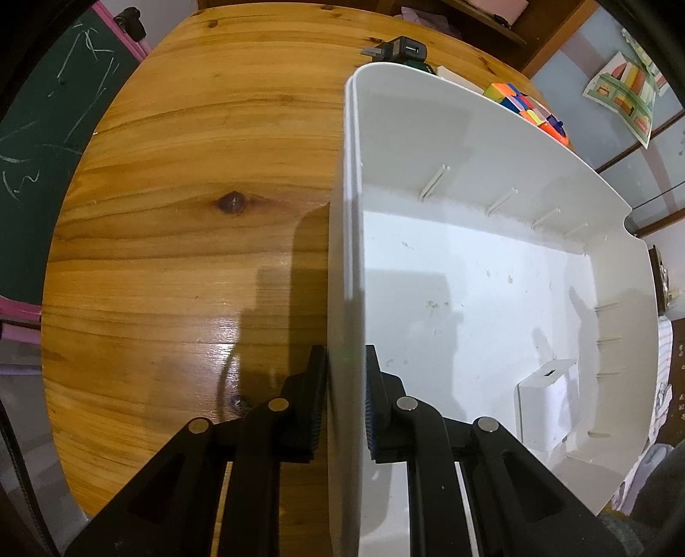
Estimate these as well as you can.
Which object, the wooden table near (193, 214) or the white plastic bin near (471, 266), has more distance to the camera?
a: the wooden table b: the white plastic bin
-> b
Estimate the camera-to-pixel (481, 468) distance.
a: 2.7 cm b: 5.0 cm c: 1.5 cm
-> b
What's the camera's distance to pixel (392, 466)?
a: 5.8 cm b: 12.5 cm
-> b
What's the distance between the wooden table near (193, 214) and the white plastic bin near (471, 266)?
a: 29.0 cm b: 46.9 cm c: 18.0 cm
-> c
